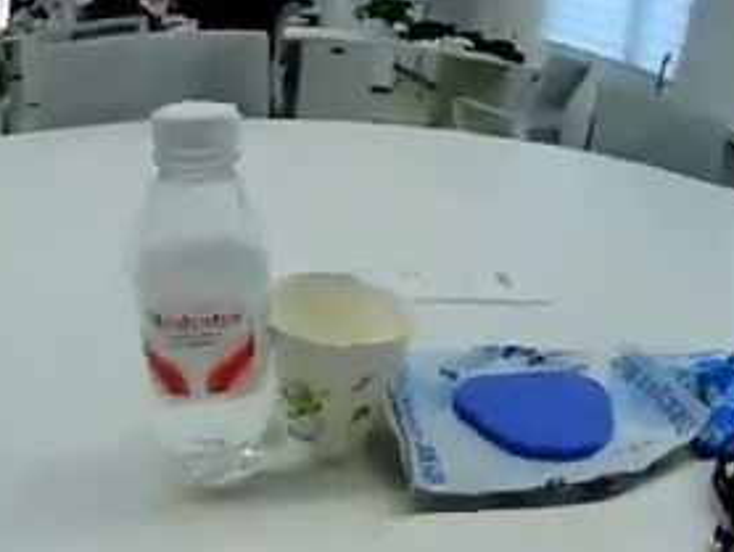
Input: From where this photo was taken, how far away is the flat wipes pack seen at (534, 421)?
Output: 30.9 centimeters or so.
Input: What distance separates the blue wrapper seen at (732, 402) from the flat wipes pack seen at (534, 421)?
Output: Close to 18.1 centimeters.
Input: Depth estimate for the blue wrapper seen at (732, 402), please.
Output: It's 34.7 centimeters away.
Input: Check: the spot at (11, 455) nearer than 14 centimeters to camera? True or false?
Output: False
Input: Checking: how far is the spot at (191, 458) from the spot at (495, 352)?
Output: Close to 21.9 centimeters.
